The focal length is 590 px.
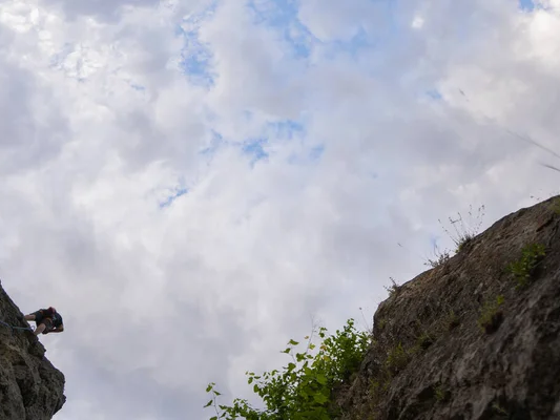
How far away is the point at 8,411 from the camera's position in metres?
10.5

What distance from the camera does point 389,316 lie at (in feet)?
38.7

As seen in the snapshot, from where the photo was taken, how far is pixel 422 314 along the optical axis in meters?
10.1

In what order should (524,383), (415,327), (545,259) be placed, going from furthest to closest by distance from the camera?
(415,327), (545,259), (524,383)

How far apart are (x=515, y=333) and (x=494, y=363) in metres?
0.43

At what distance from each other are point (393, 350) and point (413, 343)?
0.46m

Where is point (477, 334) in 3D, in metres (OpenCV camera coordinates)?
(2.41, 1.52, 7.14)

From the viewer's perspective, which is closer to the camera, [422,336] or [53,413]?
[422,336]

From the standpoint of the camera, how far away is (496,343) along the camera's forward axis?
20.5 feet

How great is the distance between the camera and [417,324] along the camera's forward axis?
32.9ft

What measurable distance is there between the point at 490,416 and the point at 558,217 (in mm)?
2775

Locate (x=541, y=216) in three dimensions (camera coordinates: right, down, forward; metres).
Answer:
(3.75, 0.10, 8.36)

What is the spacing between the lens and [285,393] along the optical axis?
10836 millimetres

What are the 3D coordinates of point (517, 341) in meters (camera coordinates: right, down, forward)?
(2.34, 1.30, 5.73)

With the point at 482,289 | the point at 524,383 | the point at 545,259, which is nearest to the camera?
the point at 524,383

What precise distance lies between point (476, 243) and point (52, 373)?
979 cm

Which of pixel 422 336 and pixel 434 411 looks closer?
pixel 434 411

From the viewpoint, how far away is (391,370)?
31.1 feet

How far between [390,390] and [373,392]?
0.97 meters

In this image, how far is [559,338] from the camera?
5123 millimetres

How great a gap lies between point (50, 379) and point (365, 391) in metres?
7.23

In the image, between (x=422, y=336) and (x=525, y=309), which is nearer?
(x=525, y=309)

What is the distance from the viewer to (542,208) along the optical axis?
29.2 ft
